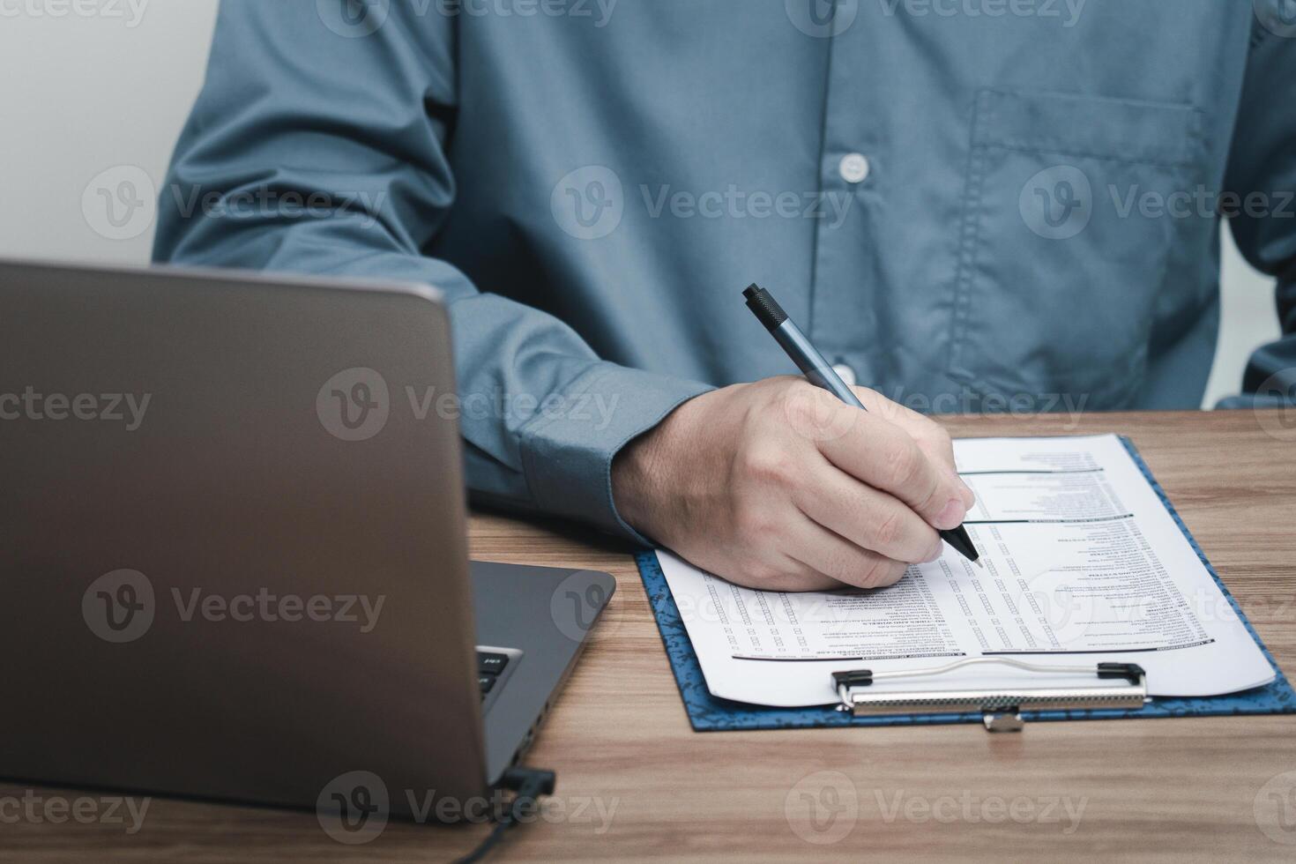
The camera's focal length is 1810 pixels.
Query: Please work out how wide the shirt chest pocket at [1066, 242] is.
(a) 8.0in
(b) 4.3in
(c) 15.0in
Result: b
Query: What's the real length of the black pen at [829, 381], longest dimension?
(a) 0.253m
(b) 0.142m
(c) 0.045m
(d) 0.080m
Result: b
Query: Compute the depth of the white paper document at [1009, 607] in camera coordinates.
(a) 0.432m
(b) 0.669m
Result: b
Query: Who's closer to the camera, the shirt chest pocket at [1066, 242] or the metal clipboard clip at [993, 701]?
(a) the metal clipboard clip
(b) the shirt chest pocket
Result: a
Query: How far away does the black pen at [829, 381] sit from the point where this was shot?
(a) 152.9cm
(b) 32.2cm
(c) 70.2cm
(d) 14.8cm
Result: c
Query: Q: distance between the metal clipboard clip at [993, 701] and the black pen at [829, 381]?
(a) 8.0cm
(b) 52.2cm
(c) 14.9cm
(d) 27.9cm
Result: c
